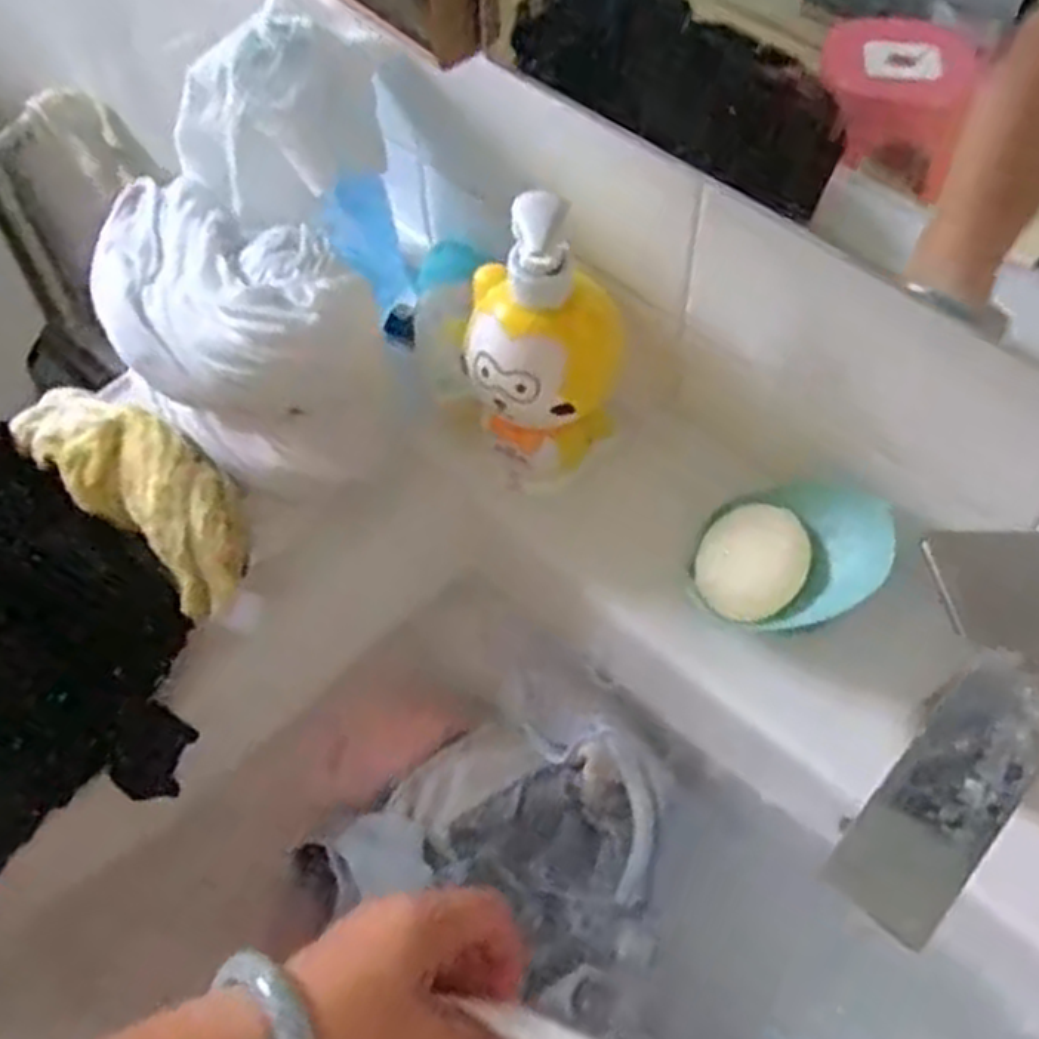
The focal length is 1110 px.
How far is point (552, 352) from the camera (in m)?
0.528
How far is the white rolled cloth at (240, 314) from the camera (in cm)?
57.7
